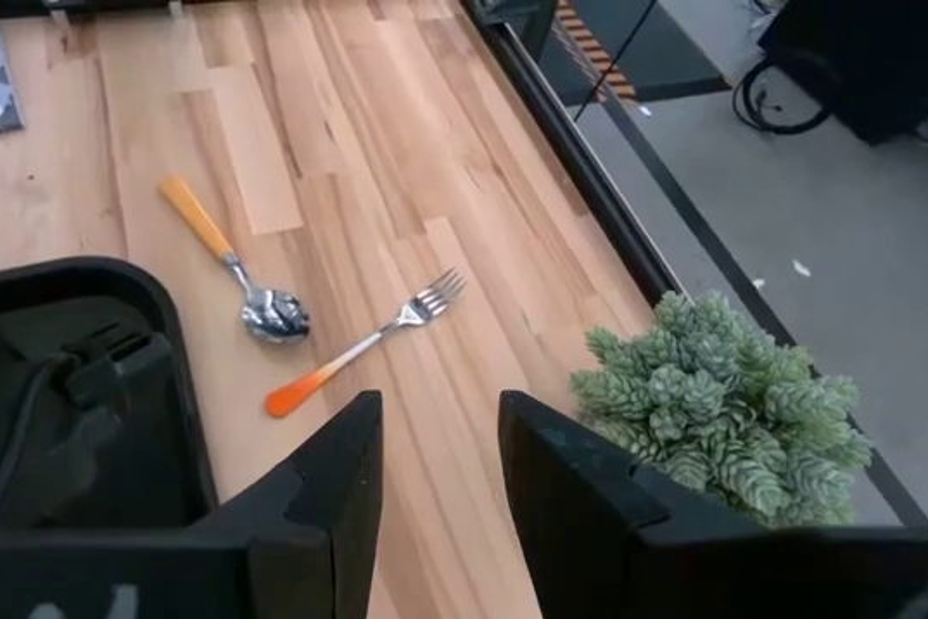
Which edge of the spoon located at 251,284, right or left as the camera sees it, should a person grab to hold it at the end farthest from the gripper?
Left.
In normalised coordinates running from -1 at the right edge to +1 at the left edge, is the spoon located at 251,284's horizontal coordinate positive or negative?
Positive.
